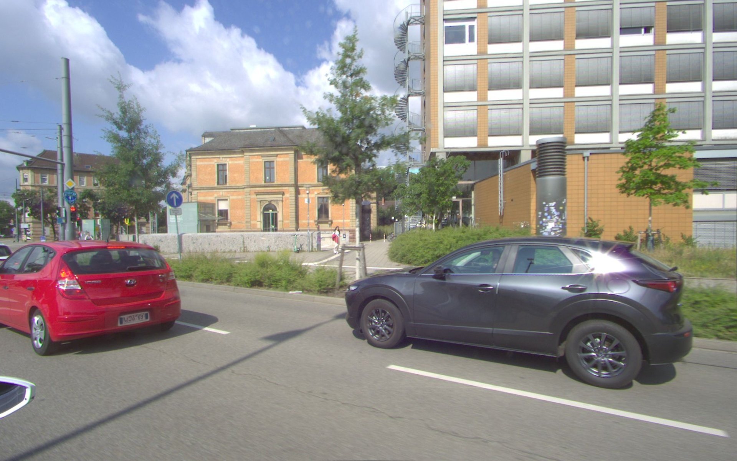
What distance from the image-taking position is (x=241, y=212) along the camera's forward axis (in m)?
45.3

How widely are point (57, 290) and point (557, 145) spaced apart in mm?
13088

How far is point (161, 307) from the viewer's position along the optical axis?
5.52m

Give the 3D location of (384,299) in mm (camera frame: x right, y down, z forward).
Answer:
(220, 862, 5501)

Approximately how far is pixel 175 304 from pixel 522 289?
4955 millimetres

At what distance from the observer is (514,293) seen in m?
4.33

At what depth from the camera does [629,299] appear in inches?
147

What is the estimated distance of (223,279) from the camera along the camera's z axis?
11740 mm

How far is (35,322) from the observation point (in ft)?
16.4

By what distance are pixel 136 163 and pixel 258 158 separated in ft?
96.8

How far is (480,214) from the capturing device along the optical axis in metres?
31.0

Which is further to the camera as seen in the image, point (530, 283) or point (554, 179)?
point (554, 179)

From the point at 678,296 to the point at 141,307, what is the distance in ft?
21.0

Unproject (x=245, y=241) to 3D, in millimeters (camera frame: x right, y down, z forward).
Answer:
(-8685, 255, 26463)

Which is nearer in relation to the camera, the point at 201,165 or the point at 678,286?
the point at 678,286

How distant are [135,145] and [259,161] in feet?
95.0

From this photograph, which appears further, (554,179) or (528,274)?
(554,179)

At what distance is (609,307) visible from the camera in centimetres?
378

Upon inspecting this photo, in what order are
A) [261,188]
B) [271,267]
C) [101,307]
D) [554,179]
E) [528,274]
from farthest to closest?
[261,188] → [554,179] → [271,267] → [101,307] → [528,274]

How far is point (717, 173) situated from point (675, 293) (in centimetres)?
2000

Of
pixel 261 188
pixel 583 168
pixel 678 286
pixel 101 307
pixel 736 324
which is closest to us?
pixel 678 286

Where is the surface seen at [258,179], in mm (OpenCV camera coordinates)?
(-12890, -6590, 44176)

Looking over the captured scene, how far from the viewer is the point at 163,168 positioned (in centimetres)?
1590
